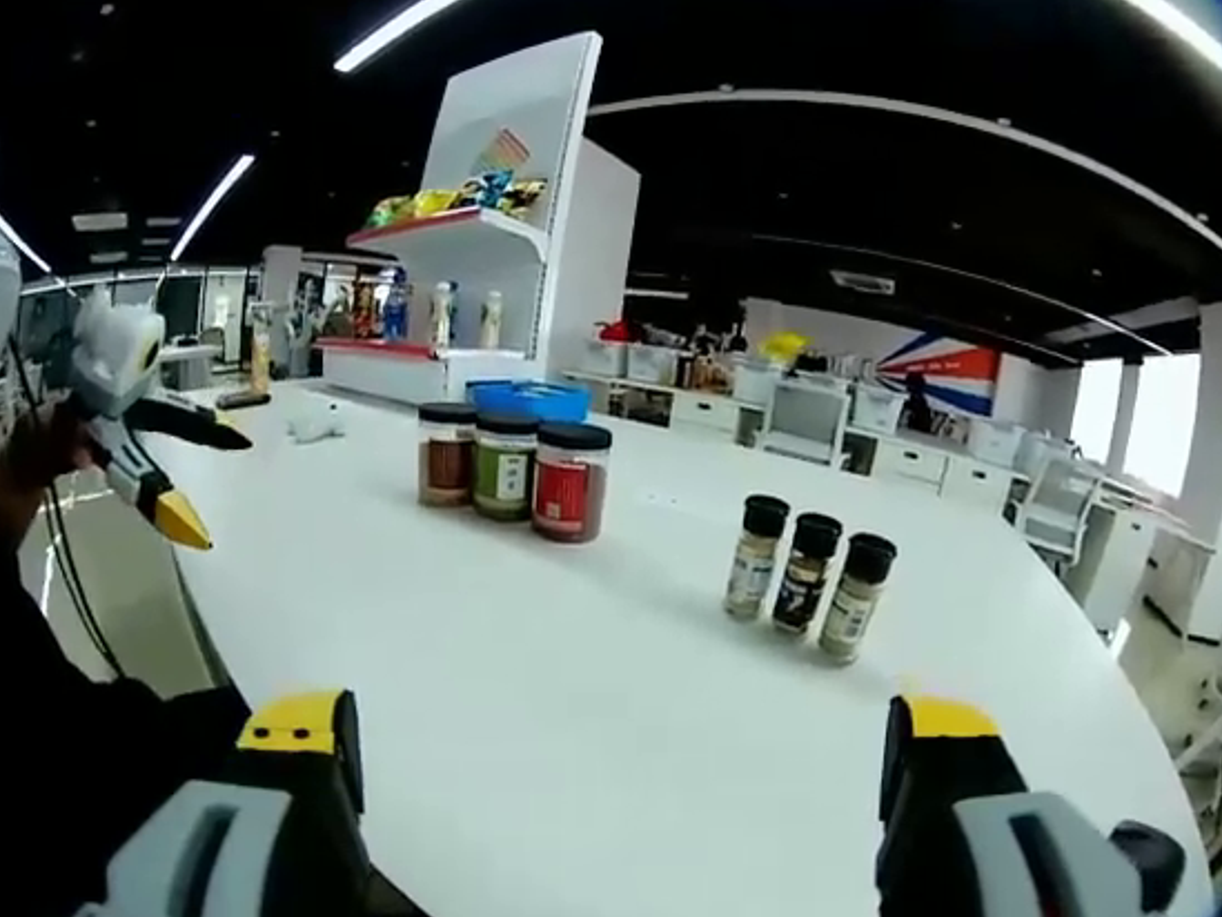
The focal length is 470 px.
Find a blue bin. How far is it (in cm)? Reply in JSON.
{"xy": [548, 401], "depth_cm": 108.6}
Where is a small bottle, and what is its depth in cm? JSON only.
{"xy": [766, 513], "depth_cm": 38.2}
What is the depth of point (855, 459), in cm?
234.7
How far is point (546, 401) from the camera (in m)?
1.079
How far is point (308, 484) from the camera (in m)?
0.560
